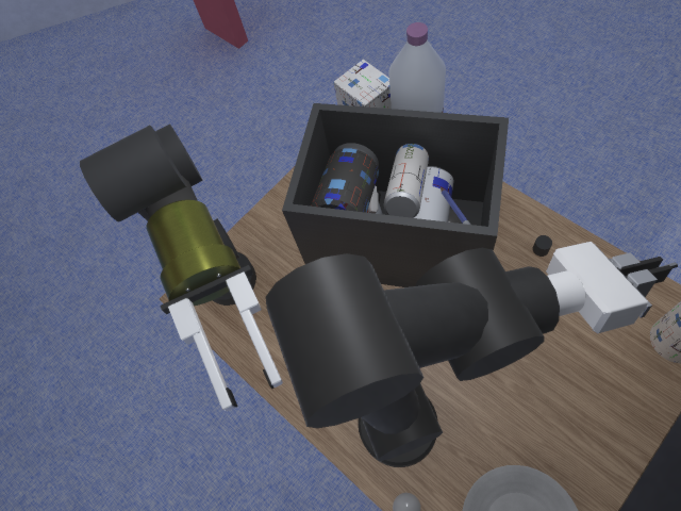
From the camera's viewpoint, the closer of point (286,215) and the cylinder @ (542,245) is point (286,215).
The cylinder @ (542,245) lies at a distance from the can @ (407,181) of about 28.6 cm.
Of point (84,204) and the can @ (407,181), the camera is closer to the can @ (407,181).
